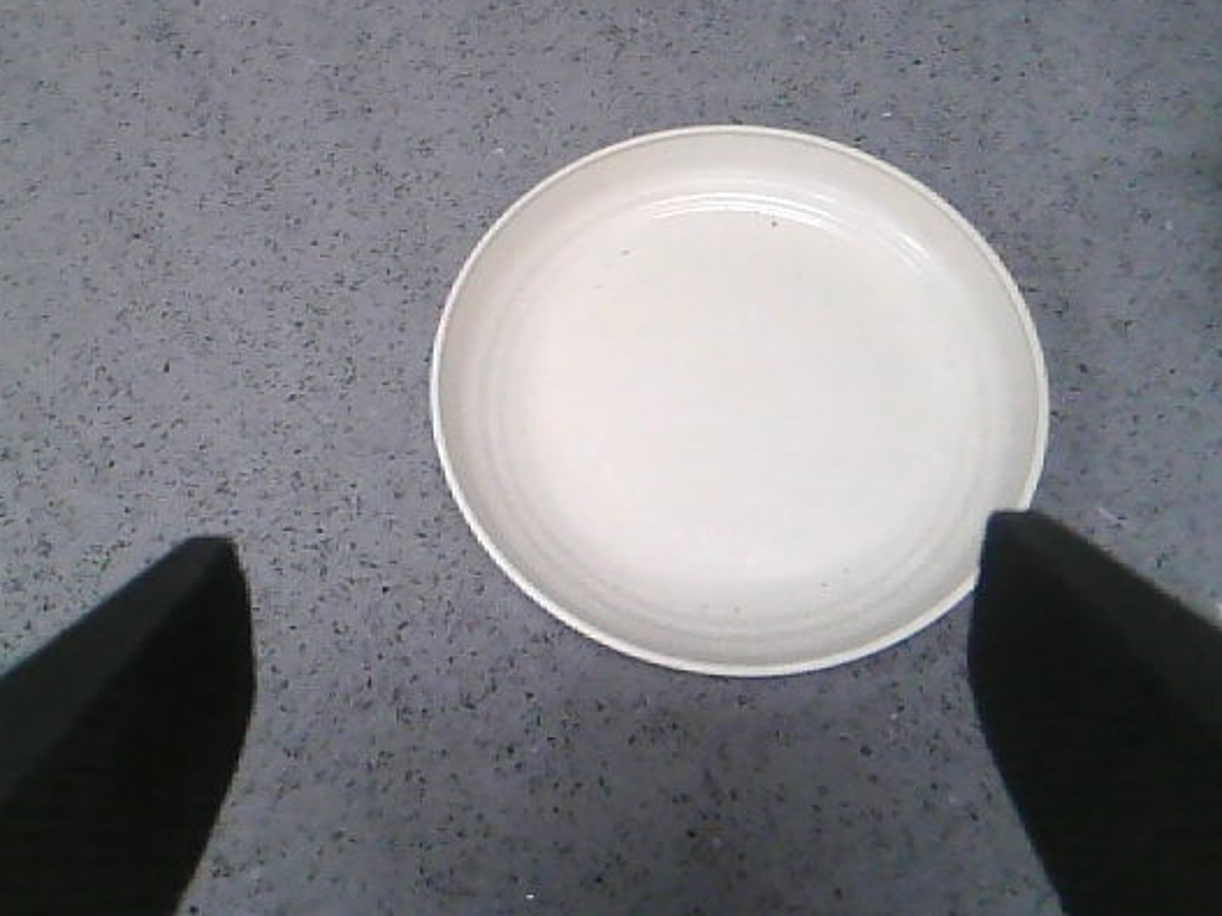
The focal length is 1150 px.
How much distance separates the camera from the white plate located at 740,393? Around 38.9 centimetres
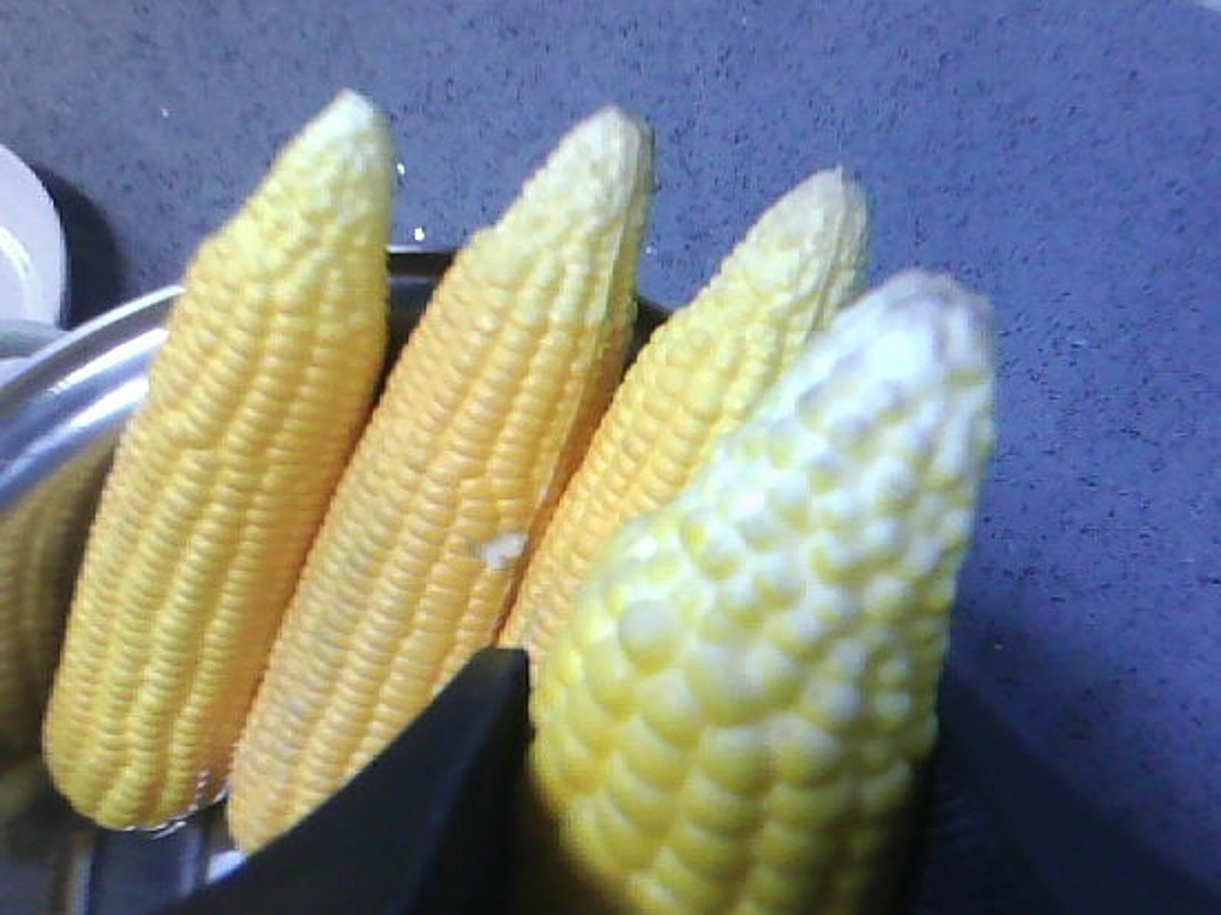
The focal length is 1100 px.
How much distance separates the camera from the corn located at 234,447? Around 22.2 centimetres
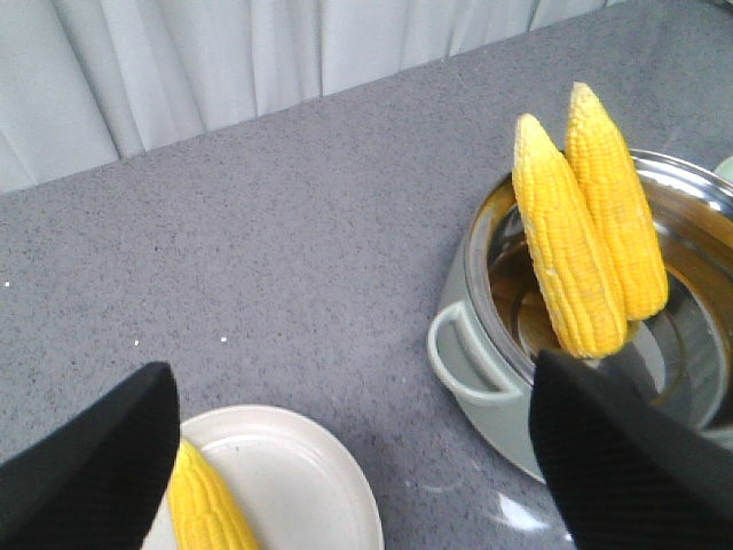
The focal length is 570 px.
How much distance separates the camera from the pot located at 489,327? Around 36.2 centimetres
